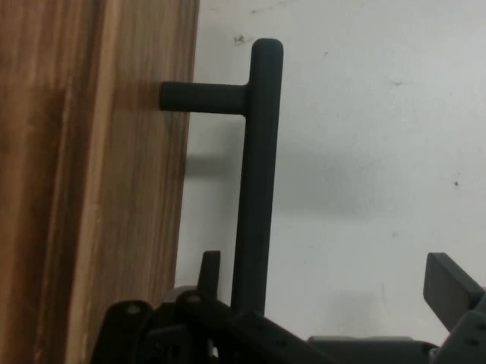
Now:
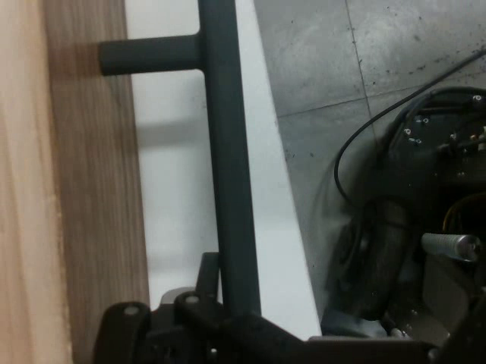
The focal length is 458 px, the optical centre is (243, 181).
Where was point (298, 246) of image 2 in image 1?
out of view
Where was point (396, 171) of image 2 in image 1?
out of view
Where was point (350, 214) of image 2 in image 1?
out of view
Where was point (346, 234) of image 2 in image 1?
out of view
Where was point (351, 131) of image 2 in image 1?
out of view
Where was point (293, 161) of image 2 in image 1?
out of view
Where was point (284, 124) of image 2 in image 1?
out of view
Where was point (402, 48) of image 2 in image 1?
out of view
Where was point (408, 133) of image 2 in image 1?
out of view
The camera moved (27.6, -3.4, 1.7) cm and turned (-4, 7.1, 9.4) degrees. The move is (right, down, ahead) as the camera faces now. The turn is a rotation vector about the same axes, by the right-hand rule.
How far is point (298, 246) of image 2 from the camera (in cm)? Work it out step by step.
Same point in image 1: out of view, so can't triangulate
Depth ≈ 25.7 cm
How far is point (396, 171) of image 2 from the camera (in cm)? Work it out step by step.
Same point in image 1: out of view, so can't triangulate
Depth ≈ 75.7 cm
